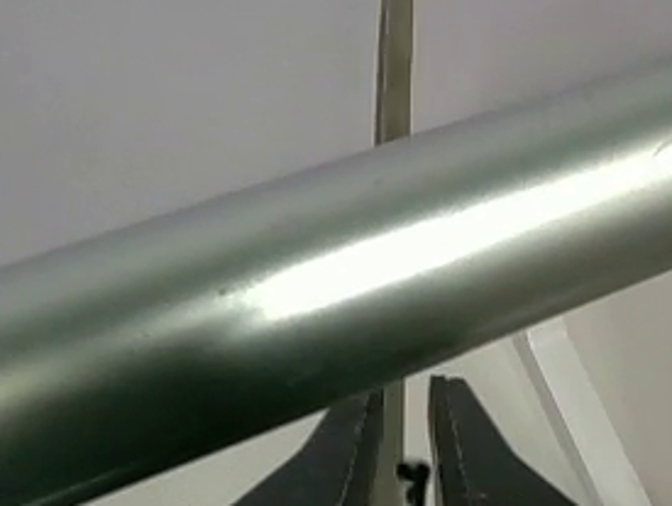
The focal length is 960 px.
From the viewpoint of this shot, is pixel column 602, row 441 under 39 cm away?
No.
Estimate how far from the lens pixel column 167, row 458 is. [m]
0.093 m.
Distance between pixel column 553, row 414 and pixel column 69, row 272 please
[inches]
21.9 in.
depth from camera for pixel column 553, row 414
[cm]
61.4 cm.
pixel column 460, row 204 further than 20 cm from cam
No.
